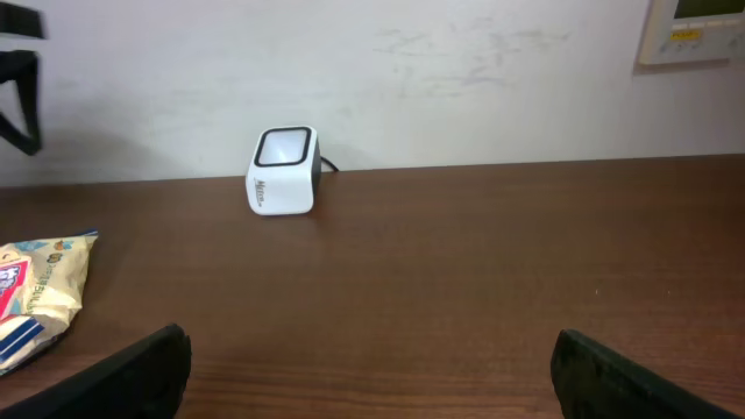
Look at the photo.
1. how far do I still have to push forward to be even with the packet @ (42, 263)
Give it in cm. Format: JSON
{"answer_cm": 24.7}
2. Give the lateral move that would center the gripper on the packet @ (42, 263). Give it in cm. Format: JSON Positive means right.
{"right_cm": -33.3}
